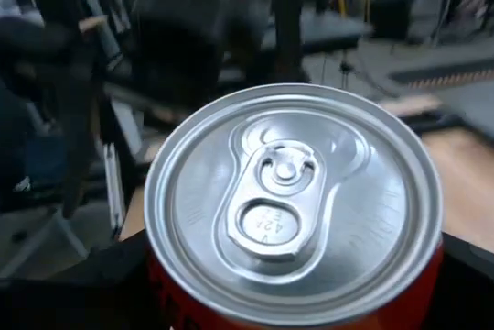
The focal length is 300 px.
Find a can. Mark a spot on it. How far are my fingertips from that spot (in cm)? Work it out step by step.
Where the fingertips would meet: at (287, 216), depth ~ 10.9 cm
Can: at (294, 210), depth ~ 5.9 cm
Forward = object depth - fingertip depth = 5.9 - 10.9 = -5.0 cm
Right of the fingertips ~ -0.3 cm
Down from the fingertips ~ -1.0 cm
Total distance = sqrt(forward**2 + right**2 + down**2) = sqrt((-5.0)**2 + (-0.3)**2 + (-1.0)**2) = 5.1 cm
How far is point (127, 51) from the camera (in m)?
0.180
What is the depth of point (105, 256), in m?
0.069
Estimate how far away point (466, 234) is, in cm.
42.2
